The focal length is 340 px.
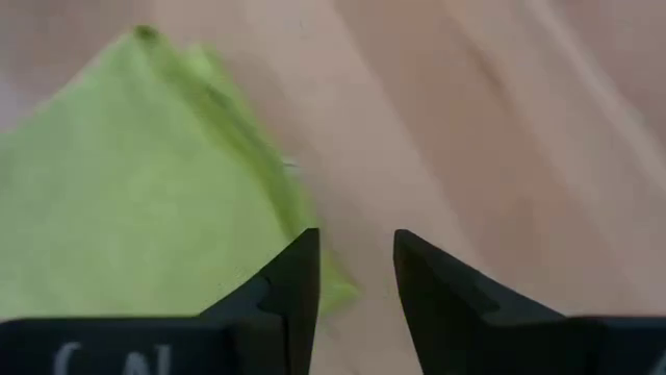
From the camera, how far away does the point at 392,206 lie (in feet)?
0.525

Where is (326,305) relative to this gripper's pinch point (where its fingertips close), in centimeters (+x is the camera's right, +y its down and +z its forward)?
(-1.4, 3.6, 4.6)

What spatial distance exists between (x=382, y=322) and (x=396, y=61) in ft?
0.415

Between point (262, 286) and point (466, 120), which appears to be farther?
point (466, 120)

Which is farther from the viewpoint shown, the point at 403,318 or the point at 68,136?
the point at 68,136

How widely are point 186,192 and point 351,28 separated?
0.121 meters

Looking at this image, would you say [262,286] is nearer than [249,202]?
Yes

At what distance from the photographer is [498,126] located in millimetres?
159

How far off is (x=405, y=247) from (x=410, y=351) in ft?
0.254

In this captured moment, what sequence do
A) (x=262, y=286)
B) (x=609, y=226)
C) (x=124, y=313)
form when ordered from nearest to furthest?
(x=262, y=286) → (x=609, y=226) → (x=124, y=313)

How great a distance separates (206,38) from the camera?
0.191 m

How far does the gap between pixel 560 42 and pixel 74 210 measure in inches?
10.44

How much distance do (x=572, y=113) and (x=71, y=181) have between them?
259 millimetres

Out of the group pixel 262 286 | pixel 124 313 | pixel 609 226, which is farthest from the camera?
pixel 124 313

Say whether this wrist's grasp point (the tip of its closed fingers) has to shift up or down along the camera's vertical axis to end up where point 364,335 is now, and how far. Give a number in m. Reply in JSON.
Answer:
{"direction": "down", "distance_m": 0.049}

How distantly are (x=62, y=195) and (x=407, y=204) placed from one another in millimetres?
186

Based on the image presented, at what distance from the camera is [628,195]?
14.6 cm

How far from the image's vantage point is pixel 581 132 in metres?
0.154

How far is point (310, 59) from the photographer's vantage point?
0.588ft

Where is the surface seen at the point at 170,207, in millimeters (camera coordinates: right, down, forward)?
(-84, 11, 175)

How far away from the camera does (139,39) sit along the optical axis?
0.187 meters

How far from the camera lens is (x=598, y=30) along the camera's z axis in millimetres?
161

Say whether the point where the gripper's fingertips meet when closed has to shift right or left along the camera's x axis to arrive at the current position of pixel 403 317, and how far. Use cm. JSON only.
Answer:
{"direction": "right", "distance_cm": 2.1}

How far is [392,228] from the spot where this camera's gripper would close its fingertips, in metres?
0.052

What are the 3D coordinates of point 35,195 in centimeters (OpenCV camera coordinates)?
(-16.6, 0.5, 18.7)

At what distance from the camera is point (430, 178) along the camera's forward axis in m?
0.160

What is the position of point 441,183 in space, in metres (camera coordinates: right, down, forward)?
(0.051, -0.001, 0.159)
